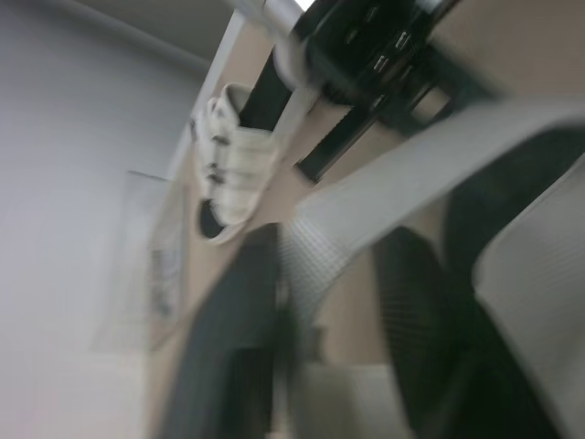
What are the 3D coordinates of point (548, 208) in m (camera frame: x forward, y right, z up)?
(0.121, 0.086, 0.003)

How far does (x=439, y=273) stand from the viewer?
0.230ft

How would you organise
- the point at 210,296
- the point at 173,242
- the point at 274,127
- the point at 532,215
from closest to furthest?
the point at 210,296, the point at 532,215, the point at 274,127, the point at 173,242

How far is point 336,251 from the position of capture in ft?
0.236

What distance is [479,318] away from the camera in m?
0.066

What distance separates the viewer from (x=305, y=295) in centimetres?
7.1

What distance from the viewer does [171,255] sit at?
1.929 ft

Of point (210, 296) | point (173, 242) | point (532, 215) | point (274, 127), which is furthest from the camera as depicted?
point (173, 242)

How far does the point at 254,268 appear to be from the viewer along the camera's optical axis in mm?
68

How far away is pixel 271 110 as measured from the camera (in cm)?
30.5

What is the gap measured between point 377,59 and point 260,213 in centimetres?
23.5

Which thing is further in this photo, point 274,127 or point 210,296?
point 274,127

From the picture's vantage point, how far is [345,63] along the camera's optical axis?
13.4 cm

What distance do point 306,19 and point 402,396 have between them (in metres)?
0.126

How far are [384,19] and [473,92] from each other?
0.141 feet

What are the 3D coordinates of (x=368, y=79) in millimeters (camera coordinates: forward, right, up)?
(137, 28, 52)

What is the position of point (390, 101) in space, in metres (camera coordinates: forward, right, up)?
(0.144, 0.038, 0.046)

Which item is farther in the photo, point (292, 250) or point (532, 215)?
point (532, 215)

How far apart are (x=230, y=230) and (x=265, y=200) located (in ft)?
0.151

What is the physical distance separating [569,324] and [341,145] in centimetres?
10.9

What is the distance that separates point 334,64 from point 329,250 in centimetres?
8.9

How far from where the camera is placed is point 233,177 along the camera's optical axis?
1.082 feet

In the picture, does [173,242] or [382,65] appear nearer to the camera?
[382,65]
